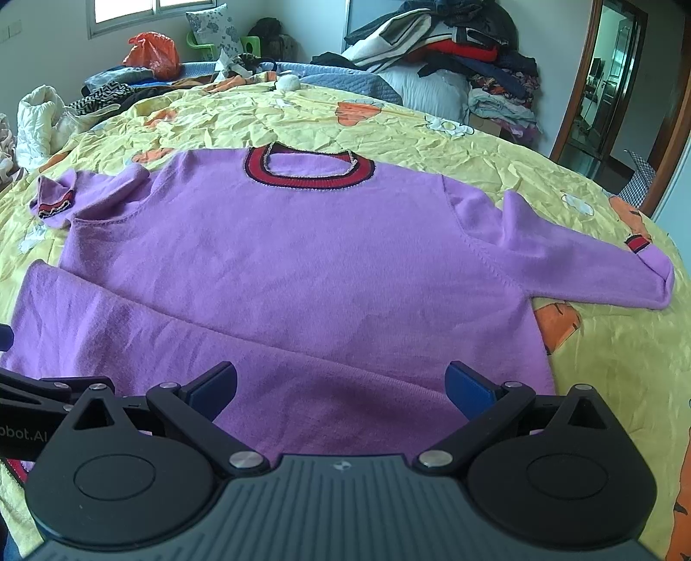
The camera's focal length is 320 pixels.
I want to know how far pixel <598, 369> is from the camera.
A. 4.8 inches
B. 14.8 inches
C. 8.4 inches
C. 8.4 inches
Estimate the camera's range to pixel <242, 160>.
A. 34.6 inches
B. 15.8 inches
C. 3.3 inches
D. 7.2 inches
B. 15.8 inches
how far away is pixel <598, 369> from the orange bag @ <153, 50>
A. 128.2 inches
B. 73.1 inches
B. 73.1 inches
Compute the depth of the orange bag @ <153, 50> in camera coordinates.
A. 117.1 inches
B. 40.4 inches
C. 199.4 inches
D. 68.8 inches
B. 40.4 inches
